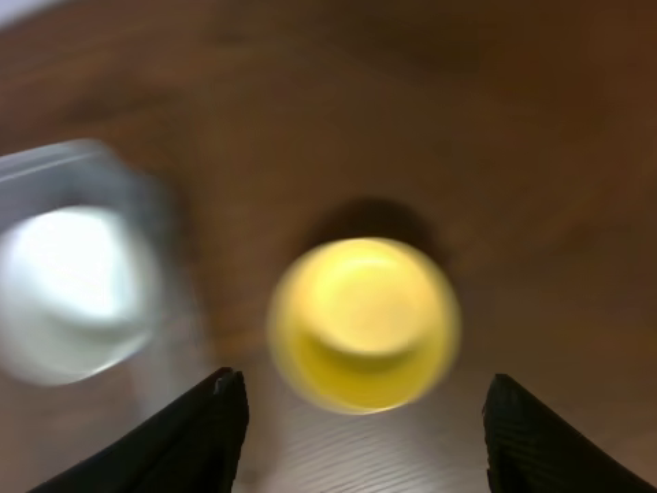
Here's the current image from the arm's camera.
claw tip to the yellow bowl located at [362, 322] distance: 0.260 m.
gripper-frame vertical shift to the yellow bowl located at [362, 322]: Down: 0.132 m.
